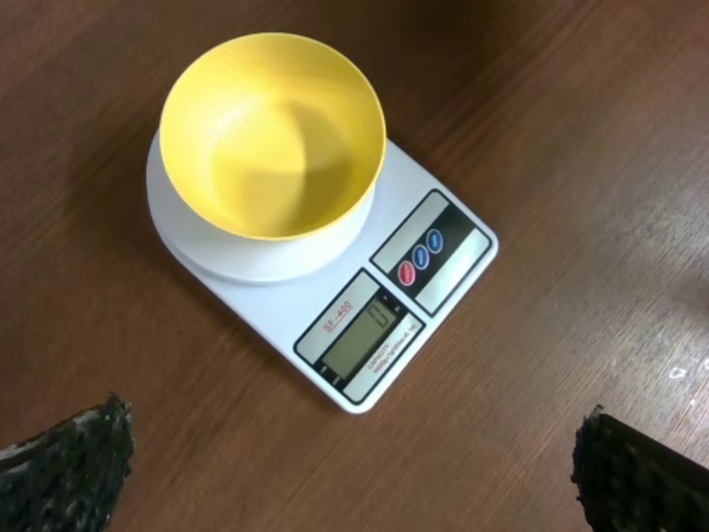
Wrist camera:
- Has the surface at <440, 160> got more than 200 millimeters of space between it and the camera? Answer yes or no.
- yes
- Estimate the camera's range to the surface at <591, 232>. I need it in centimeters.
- about 34.7 centimeters
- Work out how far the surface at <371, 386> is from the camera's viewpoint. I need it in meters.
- about 0.299 meters
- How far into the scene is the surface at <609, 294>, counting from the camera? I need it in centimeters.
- about 33.8 centimeters
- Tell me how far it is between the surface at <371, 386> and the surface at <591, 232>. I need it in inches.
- about 7.7 inches
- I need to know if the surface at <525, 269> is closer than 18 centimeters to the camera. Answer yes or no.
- no
